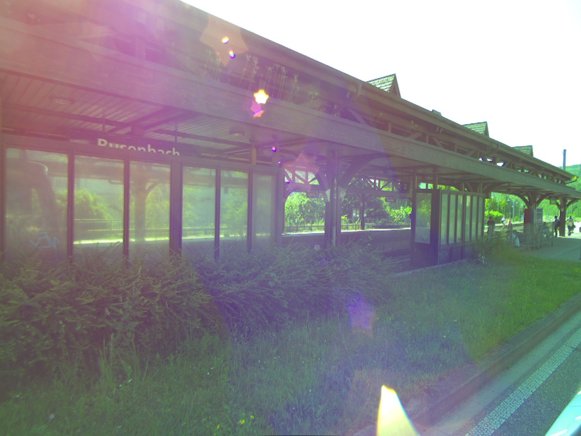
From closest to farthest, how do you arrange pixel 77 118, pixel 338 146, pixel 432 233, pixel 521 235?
1. pixel 77 118
2. pixel 338 146
3. pixel 432 233
4. pixel 521 235

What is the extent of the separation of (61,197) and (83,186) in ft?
0.83

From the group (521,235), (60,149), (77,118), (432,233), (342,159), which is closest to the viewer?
(60,149)

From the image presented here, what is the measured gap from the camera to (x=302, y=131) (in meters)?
5.76

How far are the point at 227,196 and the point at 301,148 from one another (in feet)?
9.62

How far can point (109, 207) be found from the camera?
4.41 meters

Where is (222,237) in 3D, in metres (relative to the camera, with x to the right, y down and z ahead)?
(-1.01, 0.28, 5.37)

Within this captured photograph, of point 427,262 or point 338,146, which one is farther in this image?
point 427,262

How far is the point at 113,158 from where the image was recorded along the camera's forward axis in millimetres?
4404

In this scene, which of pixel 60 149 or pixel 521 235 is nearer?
pixel 60 149

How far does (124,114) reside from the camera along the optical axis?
5229 millimetres

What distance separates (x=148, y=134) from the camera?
6.75 metres

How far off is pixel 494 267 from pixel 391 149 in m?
4.41

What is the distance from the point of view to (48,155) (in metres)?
4.01

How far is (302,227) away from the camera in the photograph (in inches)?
1180

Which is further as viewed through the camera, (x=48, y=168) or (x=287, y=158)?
(x=287, y=158)

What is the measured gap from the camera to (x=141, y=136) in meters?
7.04

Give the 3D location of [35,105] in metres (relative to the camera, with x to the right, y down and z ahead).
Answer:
(-3.34, -1.42, 4.82)

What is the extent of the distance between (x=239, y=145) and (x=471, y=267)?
21.2ft

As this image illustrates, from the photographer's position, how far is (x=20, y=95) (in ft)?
14.3

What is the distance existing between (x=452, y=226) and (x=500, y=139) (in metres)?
7.19

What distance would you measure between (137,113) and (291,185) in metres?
19.7

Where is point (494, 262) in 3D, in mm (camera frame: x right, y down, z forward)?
(5906, 1242, 10277)
